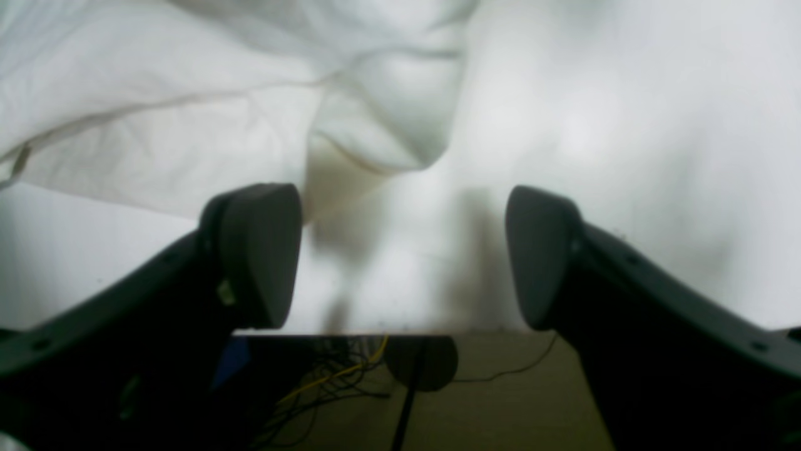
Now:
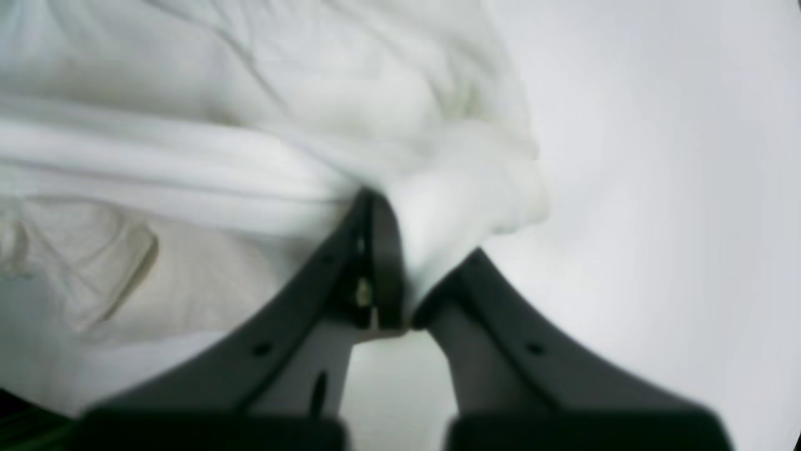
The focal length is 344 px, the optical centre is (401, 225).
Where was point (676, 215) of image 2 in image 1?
out of view
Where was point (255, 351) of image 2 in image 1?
on the gripper
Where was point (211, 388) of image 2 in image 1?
on the gripper
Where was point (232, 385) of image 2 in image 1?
on the gripper
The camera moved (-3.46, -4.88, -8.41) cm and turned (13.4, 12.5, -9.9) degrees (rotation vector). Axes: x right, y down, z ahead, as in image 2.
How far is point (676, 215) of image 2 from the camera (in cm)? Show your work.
Same point in image 1: out of view, so can't triangulate
Depth ≈ 26.7 cm
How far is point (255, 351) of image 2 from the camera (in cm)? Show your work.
Same point in image 1: it moves with the camera, so can't triangulate
Depth ≈ 5.9 cm
